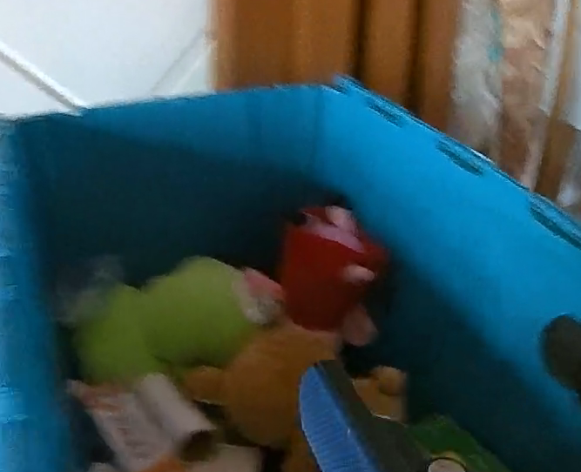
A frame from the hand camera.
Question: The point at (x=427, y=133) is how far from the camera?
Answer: 48.6cm

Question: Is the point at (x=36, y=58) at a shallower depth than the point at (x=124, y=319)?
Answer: nope

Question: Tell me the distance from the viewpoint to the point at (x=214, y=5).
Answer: 72.0cm

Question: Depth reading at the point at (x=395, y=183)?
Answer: 53.5cm

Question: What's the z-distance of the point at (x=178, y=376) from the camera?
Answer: 51.8cm

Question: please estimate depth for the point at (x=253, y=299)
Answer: 54.5cm

